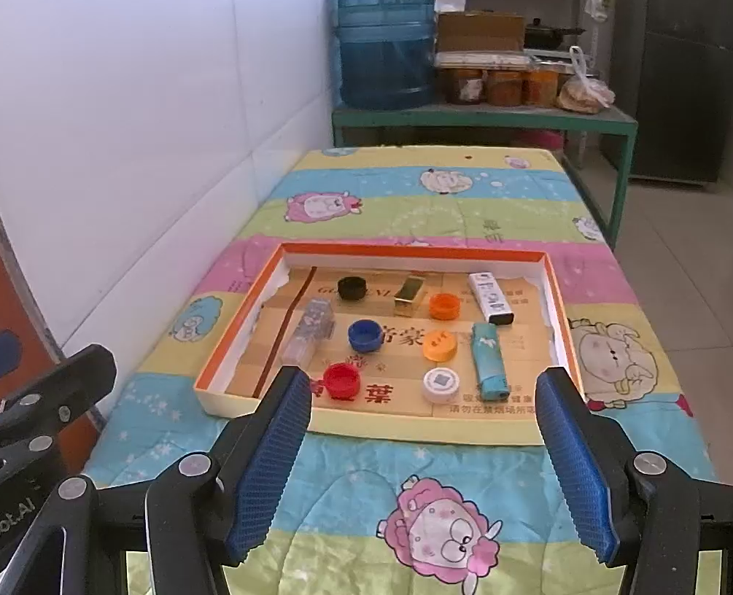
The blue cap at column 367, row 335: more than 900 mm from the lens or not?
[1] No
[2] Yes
1
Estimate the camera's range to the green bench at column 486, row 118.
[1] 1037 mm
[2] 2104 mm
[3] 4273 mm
1
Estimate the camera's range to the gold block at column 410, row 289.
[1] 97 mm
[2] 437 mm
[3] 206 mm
2
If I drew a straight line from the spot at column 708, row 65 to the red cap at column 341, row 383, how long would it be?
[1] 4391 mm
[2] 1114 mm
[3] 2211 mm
3
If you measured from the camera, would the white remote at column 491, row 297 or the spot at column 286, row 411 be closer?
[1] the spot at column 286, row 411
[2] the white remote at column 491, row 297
1
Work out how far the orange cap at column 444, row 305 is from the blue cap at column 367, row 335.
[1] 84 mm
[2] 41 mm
1
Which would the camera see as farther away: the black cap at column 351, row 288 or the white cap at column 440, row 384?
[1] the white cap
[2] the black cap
2
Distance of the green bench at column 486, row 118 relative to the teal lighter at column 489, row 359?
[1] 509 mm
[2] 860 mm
2
